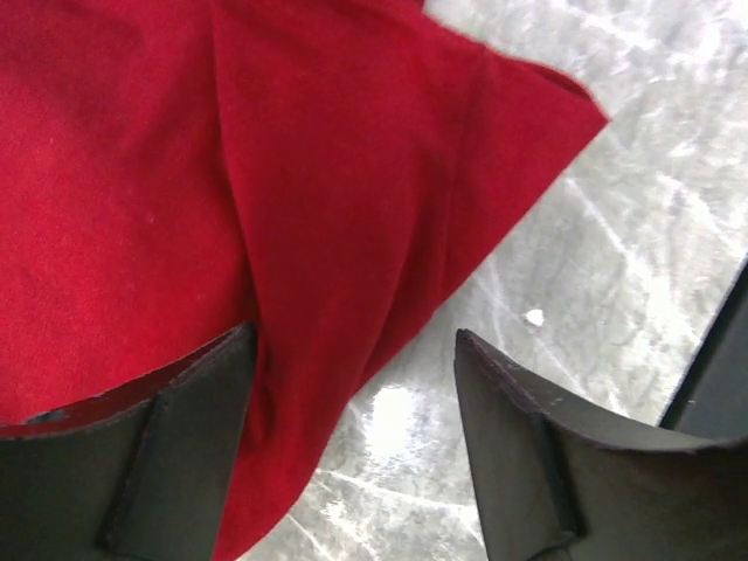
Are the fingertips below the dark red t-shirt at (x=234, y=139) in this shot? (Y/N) Y
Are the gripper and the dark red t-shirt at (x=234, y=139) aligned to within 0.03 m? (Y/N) N
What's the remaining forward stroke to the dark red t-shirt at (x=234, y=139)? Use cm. 4.1 cm
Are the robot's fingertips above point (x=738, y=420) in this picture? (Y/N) Y
